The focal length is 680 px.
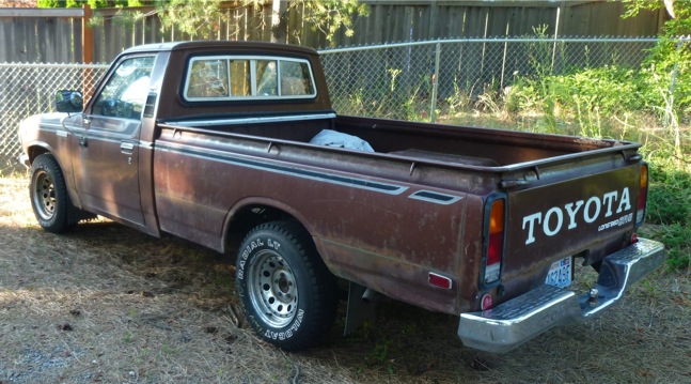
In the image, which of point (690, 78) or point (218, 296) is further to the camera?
point (690, 78)

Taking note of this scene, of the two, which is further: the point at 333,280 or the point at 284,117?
the point at 284,117

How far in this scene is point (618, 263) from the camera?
3949 mm

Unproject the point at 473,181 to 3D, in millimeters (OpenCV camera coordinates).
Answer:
(598, -50, 3170)

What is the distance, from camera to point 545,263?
139 inches

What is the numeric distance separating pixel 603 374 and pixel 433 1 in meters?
8.63

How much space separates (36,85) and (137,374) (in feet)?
21.4

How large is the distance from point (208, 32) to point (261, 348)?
596 cm

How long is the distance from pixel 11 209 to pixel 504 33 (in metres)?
8.81

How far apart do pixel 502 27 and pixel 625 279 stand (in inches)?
362

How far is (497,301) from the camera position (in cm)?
330

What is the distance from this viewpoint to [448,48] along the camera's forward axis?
11812 millimetres

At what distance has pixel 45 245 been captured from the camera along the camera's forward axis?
20.0ft

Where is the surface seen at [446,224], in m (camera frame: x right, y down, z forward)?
(0.48, 0.15, 3.20)

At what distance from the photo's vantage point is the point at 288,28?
9562mm

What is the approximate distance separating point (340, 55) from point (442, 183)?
24.2ft

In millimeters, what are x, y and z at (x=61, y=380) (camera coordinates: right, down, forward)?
(-1604, 1061, 3834)

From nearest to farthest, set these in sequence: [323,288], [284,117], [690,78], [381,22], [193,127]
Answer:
1. [323,288]
2. [193,127]
3. [284,117]
4. [690,78]
5. [381,22]

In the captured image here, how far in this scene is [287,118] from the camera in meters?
5.67

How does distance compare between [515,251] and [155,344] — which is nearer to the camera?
[515,251]

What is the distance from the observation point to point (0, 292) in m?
5.02

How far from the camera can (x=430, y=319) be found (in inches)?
188

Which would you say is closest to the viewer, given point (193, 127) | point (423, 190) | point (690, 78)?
point (423, 190)
